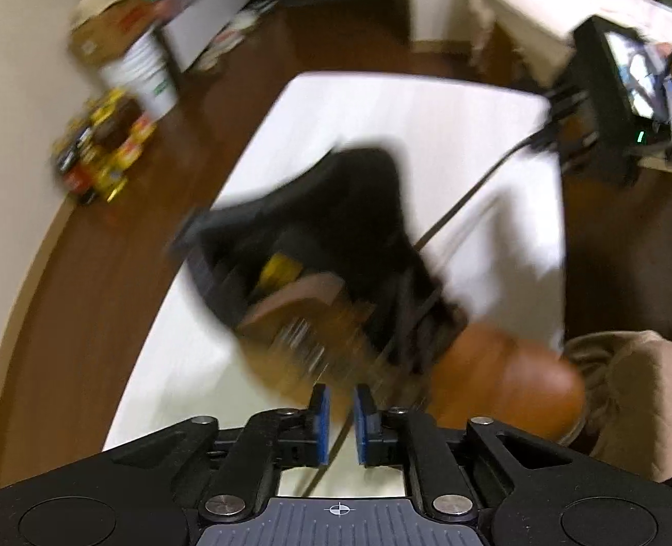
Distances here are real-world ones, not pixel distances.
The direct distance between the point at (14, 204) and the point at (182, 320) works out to 1549mm.
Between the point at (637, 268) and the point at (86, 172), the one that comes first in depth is the point at (637, 268).
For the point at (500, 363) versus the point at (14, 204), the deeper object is the point at (14, 204).
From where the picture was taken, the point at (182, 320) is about 362mm away.
